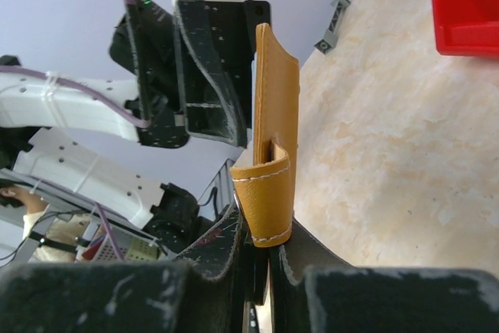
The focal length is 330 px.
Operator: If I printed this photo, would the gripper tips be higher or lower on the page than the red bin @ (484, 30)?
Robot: lower
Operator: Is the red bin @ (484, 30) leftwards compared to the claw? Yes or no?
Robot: no
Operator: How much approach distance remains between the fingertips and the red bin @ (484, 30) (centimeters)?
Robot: about 17.2 centimeters
